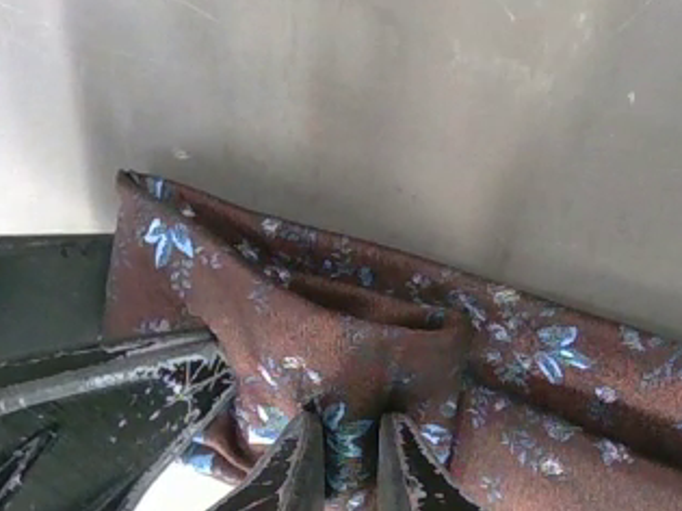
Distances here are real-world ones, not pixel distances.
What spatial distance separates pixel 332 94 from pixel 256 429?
0.06m

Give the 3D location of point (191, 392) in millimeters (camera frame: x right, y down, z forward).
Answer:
(-26, 24, 151)

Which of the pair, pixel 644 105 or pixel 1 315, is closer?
pixel 644 105

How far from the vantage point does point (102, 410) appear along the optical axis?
14.0cm

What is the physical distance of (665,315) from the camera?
12.3 centimetres

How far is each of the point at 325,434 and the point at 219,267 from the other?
0.03m

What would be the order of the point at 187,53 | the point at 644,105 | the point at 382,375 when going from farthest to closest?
the point at 187,53
the point at 382,375
the point at 644,105

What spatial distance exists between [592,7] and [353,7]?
0.04 meters

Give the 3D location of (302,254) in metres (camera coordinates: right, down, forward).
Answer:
(-0.007, 0.000, 0.155)

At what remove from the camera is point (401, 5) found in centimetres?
12.7

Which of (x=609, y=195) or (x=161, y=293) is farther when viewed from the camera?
(x=161, y=293)

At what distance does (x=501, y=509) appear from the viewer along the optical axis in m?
0.14

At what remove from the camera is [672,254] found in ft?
0.39

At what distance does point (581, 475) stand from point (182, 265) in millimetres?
78

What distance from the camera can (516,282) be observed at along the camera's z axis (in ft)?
0.45

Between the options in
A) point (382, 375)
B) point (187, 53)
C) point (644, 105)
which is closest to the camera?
point (644, 105)

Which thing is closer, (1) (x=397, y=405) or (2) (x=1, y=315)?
(1) (x=397, y=405)

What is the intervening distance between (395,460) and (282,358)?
3.0 centimetres

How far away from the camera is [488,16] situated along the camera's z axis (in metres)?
0.12

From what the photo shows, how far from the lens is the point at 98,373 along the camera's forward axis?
0.14 metres

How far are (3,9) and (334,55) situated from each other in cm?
8.3

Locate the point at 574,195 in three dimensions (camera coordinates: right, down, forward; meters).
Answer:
(0.034, -0.009, 0.124)

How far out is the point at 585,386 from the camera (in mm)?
131
